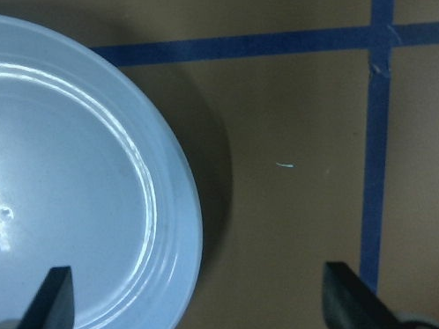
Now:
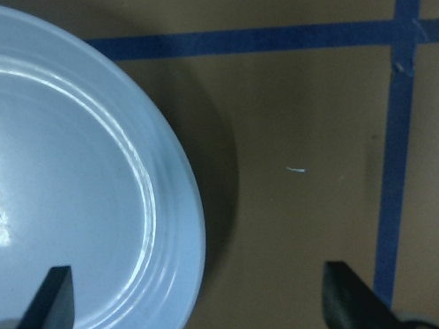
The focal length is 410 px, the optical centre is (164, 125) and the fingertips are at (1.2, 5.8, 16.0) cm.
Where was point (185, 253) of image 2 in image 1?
[184, 245]
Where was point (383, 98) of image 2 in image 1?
[363, 97]
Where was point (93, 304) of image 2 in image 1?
[98, 296]
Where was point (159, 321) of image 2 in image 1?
[161, 309]
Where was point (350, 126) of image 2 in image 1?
[333, 124]
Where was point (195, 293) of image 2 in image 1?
[193, 281]
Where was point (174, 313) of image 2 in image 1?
[174, 301]
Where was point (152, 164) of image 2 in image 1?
[152, 163]
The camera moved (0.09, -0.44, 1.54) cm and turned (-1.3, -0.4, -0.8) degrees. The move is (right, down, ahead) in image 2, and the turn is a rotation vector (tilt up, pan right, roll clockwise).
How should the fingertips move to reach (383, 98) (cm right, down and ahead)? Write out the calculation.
Match in image 1: (363, 97)
Lens distortion: small
Without the rotation = (363, 97) rotated by (1.3, 0.4, 0.8) degrees = (367, 90)
Parallax in x = 367 − 383 = -16 px
Pixels from centre = 367 − 164 = 203 px
Depth = (focal length × move right − pixels from centre × move ahead) / parallax = (410 × 0.09 − 203 × 1.54) / (-16) = (36.9 − 312.62) / (-16) = -275.72 / (-16) = 17.2 cm
Right of the camera = (x − centre x) × depth / focal length = (383 − 164) × 17.2 / 410 = 9.2 cm
Down from the camera = (y − centre y) × depth / focal length = (98 − 125) × 17.2 / 410 = -1.1 cm
From the fingertips = (right, down, depth) − fingertips = (9.2, -1.1, 17.2) − (1.2, 5.8, 16.0) = (8.0, -6.9, 1.2) cm
Between the fingers? no
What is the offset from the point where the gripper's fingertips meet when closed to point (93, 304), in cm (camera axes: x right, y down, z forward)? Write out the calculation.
Match in image 1: (98, 296)
Lens distortion: small
Without the rotation = (98, 296) rotated by (1.3, 0.4, 0.8) degrees = (99, 284)
Parallax in y = 284 − 304 = -20 px
Pixels from centre = 284 − 125 = 159 px
Depth = (focal length × move down − pixels from centre × move ahead) / parallax = (410 × (-0.44) − 159 × 1.54) / (-20) = (-180.4 − 244.86) / (-20) = -425.26 / (-20) = 21.3 cm
Right of the camera = (x − centre x) × depth / focal length = (93 − 164) × 21.3 / 410 = -3.7 cm
Down from the camera = (y − centre y) × depth / focal length = (304 − 125) × 21.3 / 410 = 9.3 cm
From the fingertips = (right, down, depth) − fingertips = (-3.7, 9.3, 21.3) − (1.2, 5.8, 16.0) = (-4.9, 3.5, 5.3) cm
Between the fingers? no
